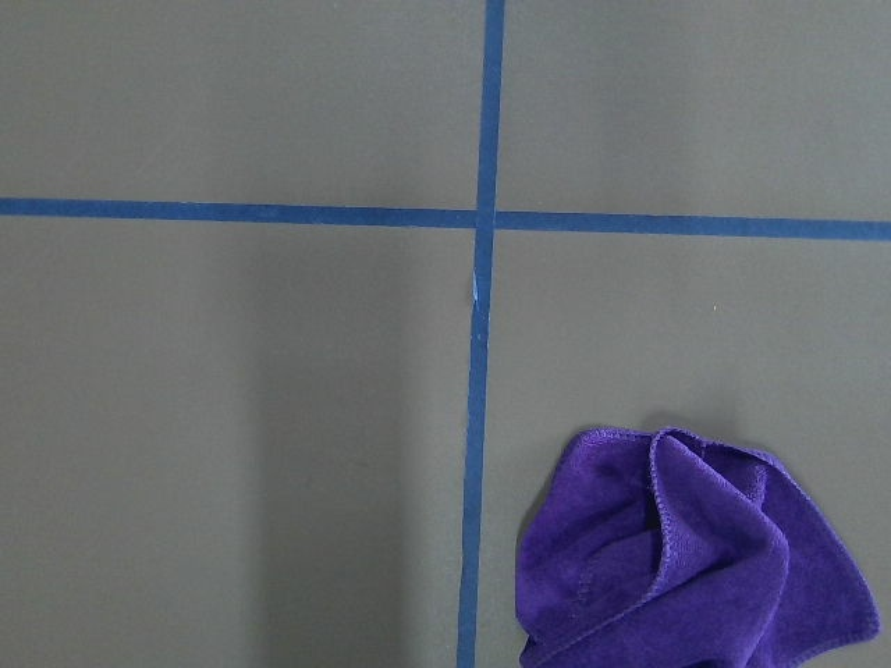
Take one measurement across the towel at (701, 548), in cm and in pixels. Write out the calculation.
Actual size ~ 17.2 cm
Edge pixels: (519, 548), (844, 548)
Apparent size = 844 - 519 = 325 px
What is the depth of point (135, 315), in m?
0.37
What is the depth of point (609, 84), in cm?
34.4
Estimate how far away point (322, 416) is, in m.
0.36
